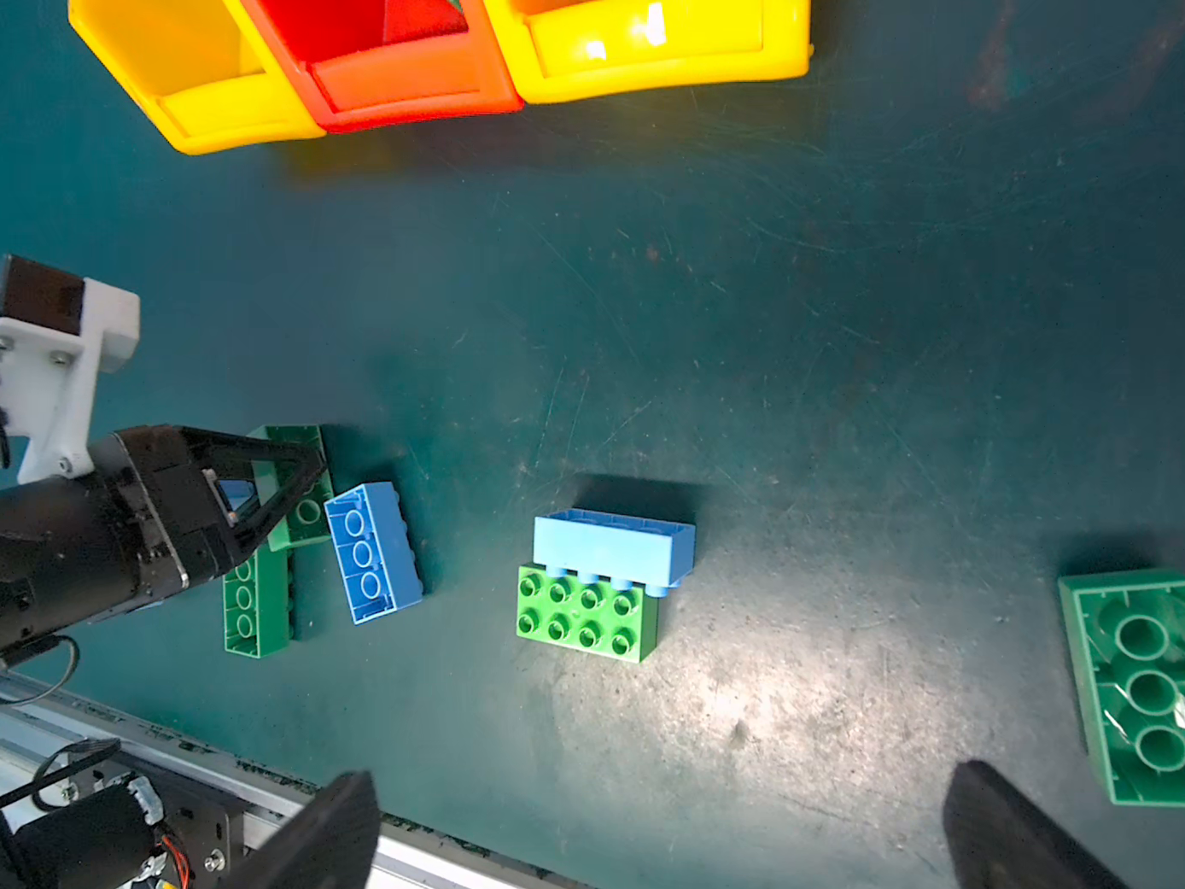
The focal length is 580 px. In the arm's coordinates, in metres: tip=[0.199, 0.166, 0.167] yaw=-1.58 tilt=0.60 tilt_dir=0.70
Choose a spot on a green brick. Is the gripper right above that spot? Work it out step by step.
Green brick: at (1135, 617)
Where the gripper would land: (784, 599)
Gap right in the picture ≈ 0.107 m
Gap up in the picture ≈ 0.009 m (as if seen from straight overhead; perspective puts the point's pixel below the landing spot)
Picture right, in the arm's axes = (cos(yaw), sin(yaw)) = (cos(-1.58), sin(-1.58)) = (-0.009, -1.000)
Picture up, in the arm's axes = (-sin(yaw), cos(yaw)) = (1.000, -0.009)
Move = gap right × picture right + gap up × picture up = 0.107 × (-0.009, -1.000) + 0.009 × (1.000, -0.009) = (0.008, -0.107) m
Target = tip + move = (0.199, 0.166) + (0.008, -0.107) = (0.207, 0.059) m
Distance to move = √(0.008² + (-0.107)²) = 0.107 m
Lined up (within 0.02 m)? 0.107 ≥ 0.02, so no
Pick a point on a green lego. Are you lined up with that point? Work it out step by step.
Green lego: at (258, 603)
Where the gripper would land: (784, 599)
Gap right in the picture ≈ -0.297 m
Gap up in the picture ≈ -0.022 m
Picture right, in the arm's axes = (cos(yaw), sin(yaw)) = (cos(-1.58), sin(-1.58)) = (-0.009, -1.000)
Picture up, in the arm's axes = (-sin(yaw), cos(yaw)) = (1.000, -0.009)
Move = gap right × picture right + gap up × picture up = -0.297 × (-0.009, -1.000) + (-0.022) × (1.000, -0.009) = (-0.019, 0.297) m
Target = tip + move = (0.199, 0.166) + (-0.019, 0.297) = (0.180, 0.463) m
Distance to move = √((-0.019)² + 0.297²) = 0.298 m
Lined up (within 0.02 m)? 0.298 ≥ 0.02, so no
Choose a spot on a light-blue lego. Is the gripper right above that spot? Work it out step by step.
Light-blue lego: at (366, 521)
Where the gripper would land: (784, 599)
Gap right in the picture ≈ -0.211 m
Gap up in the picture ≈ 0.025 m
Picture right, in the arm's axes = (cos(yaw), sin(yaw)) = (cos(-1.58), sin(-1.58)) = (-0.009, -1.000)
Picture up, in the arm's axes = (-sin(yaw), cos(yaw)) = (1.000, -0.009)
Move = gap right × picture right + gap up × picture up = -0.211 × (-0.009, -1.000) + 0.025 × (1.000, -0.009) = (0.027, 0.211) m
Target = tip + move = (0.199, 0.166) + (0.027, 0.211) = (0.226, 0.377) m
Distance to move = √(0.027² + 0.211²) = 0.213 m
Lined up (within 0.02 m)? 0.213 ≥ 0.02, so no
